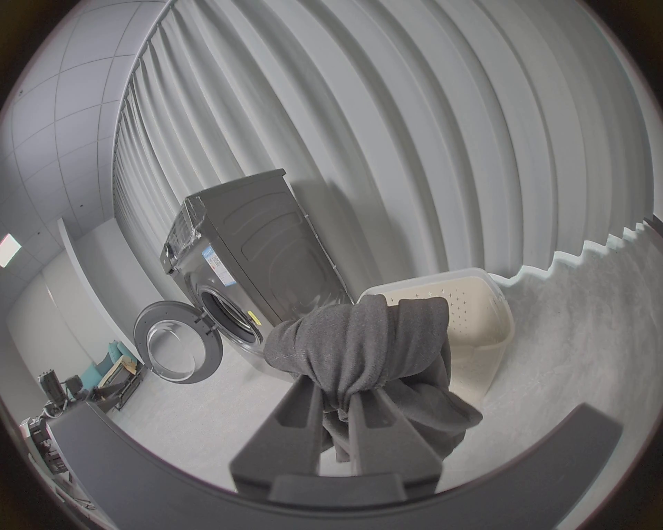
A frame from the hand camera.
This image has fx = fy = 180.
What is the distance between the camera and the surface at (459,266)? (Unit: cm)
73.5 centimeters
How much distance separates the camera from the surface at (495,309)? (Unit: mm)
337 millimeters
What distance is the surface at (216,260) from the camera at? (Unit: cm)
40.0 centimeters
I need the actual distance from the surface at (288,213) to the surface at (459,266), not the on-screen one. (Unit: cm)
79.3 centimeters
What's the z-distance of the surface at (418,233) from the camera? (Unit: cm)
72.7 centimeters
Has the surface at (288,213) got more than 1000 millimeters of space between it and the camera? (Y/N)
N
